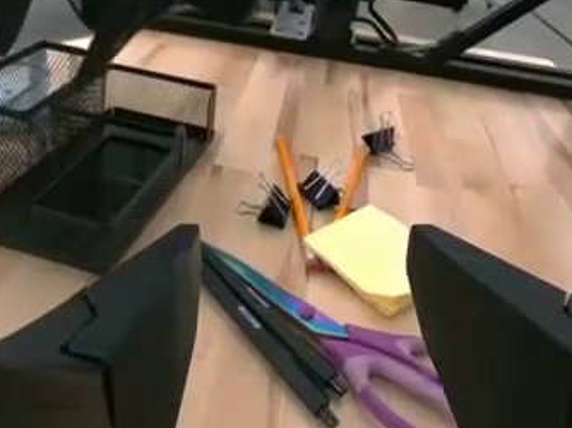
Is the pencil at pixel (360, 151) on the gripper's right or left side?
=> right
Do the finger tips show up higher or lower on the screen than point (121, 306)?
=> higher
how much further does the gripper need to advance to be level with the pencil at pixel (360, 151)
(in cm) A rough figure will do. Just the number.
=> 38
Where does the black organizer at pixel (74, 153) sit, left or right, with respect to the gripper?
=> left
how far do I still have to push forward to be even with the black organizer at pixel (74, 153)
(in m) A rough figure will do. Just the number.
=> 0.31
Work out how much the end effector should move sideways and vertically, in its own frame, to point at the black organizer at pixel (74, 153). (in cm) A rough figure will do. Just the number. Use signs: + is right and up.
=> [-15, -9]
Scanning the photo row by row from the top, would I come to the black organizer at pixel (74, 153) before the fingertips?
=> yes
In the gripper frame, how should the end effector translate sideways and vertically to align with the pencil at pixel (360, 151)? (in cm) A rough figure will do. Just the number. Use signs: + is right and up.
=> [8, -12]
